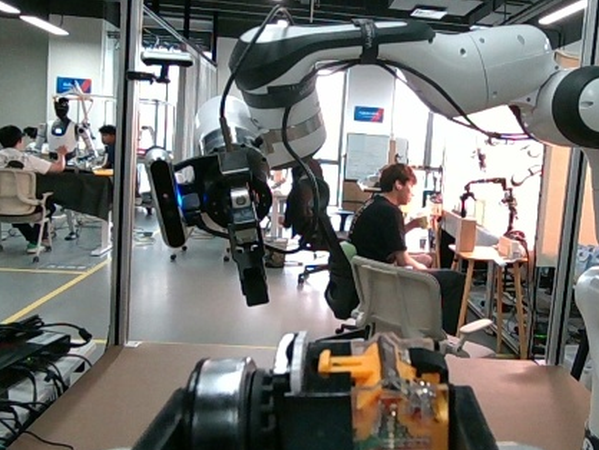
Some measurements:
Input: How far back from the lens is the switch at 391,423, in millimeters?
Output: 136 millimeters
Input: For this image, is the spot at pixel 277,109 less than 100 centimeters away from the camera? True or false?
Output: True
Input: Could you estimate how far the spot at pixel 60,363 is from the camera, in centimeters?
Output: 134.6 centimeters
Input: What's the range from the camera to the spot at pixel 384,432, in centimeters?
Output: 13.6 centimeters
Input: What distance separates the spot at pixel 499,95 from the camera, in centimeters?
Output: 66.1 centimeters
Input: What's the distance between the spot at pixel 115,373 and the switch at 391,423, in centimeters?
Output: 132.8 centimeters
